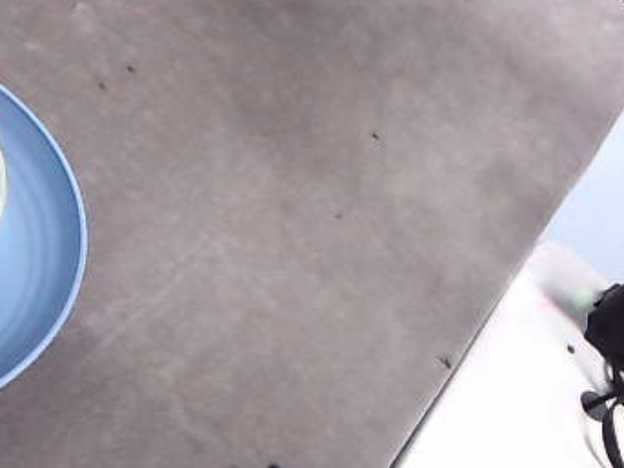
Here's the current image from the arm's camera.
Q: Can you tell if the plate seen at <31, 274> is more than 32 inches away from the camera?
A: No
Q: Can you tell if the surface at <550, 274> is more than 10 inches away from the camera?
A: Yes
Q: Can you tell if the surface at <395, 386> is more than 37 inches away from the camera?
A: No
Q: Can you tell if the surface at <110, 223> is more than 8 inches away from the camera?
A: Yes
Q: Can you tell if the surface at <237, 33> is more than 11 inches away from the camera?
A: Yes
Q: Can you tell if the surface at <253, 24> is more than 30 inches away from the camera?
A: No
